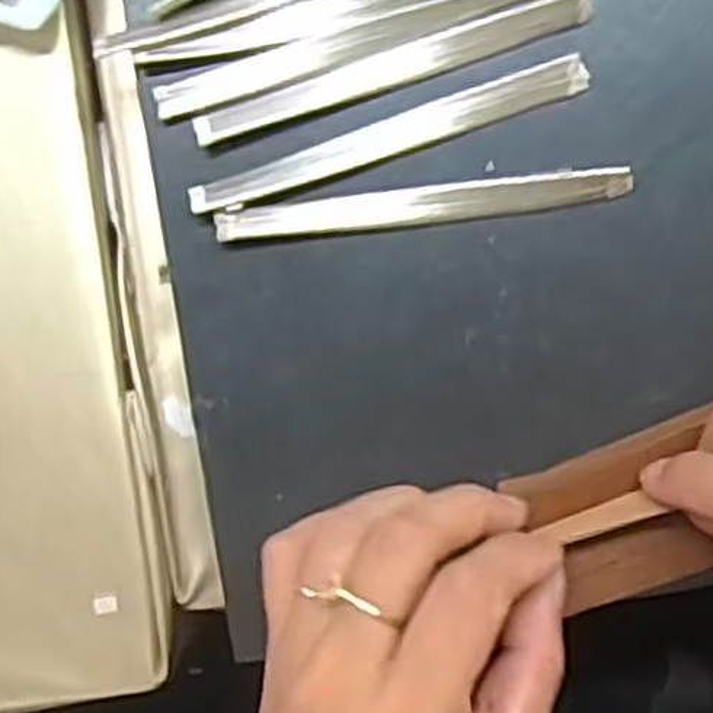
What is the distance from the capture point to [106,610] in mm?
341

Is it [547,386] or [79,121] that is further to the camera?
[79,121]

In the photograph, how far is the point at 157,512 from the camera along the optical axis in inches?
13.45

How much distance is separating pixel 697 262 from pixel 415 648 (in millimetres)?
139

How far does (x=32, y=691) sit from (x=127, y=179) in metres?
0.172

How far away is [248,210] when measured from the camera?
311mm

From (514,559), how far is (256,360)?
0.101 m

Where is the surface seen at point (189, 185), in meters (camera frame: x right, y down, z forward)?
(-0.051, -0.052, 0.313)

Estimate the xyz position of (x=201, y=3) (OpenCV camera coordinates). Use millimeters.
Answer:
(-48, -109, 313)

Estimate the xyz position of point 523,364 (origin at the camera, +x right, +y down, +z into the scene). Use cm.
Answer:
(5.0, 0.2, 31.3)

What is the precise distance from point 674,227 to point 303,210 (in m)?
0.110

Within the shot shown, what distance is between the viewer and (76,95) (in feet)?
1.123

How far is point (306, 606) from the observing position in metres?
0.281

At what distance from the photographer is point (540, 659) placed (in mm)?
284

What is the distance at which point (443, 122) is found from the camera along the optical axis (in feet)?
1.004

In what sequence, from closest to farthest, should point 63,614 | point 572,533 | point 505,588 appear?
point 505,588 < point 572,533 < point 63,614

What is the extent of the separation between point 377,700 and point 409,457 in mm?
84

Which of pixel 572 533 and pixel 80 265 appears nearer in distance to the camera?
pixel 572 533

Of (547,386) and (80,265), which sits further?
(80,265)

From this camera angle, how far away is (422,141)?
1.009ft

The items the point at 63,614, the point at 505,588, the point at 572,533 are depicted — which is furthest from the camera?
the point at 63,614

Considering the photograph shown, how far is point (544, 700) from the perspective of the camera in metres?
0.284

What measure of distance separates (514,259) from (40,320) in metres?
0.156
